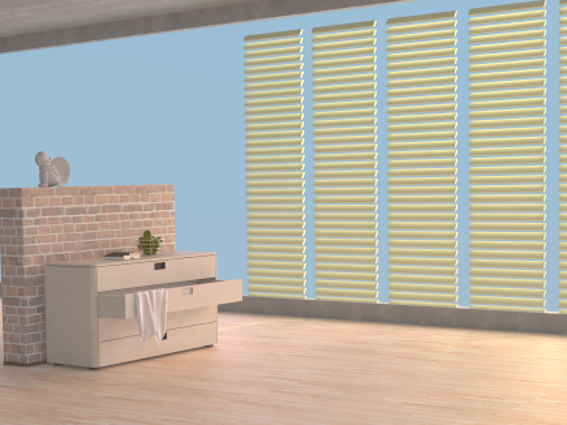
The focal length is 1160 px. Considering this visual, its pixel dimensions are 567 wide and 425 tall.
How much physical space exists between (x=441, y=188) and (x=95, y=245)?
2624mm

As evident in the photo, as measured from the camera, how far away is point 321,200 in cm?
896

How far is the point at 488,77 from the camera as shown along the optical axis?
26.8 ft

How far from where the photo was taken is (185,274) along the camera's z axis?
7198mm

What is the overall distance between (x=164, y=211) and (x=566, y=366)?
2773 millimetres

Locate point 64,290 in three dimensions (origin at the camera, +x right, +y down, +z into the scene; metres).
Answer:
(-1.27, 0.45, 6.63)

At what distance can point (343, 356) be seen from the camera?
7003mm

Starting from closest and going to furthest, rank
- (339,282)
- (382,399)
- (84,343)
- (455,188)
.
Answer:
1. (382,399)
2. (84,343)
3. (455,188)
4. (339,282)

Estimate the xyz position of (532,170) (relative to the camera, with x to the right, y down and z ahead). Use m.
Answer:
(1.66, -0.28, 8.01)

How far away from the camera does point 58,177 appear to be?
274 inches

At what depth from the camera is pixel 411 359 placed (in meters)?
6.88

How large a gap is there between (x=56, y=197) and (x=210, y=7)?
305 centimetres

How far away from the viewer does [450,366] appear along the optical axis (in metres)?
6.59

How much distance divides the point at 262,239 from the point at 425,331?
1757 mm

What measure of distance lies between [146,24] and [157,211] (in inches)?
106

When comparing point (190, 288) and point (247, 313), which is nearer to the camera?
point (190, 288)

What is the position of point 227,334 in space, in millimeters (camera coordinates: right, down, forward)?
(-393, 852, 8055)

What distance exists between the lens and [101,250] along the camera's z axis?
722 centimetres

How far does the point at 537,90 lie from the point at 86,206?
124 inches

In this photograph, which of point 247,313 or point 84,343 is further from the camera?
point 247,313

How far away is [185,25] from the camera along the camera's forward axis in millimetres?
9593

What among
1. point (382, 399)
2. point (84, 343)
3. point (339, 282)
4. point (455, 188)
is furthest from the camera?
point (339, 282)

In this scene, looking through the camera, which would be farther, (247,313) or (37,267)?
(247,313)
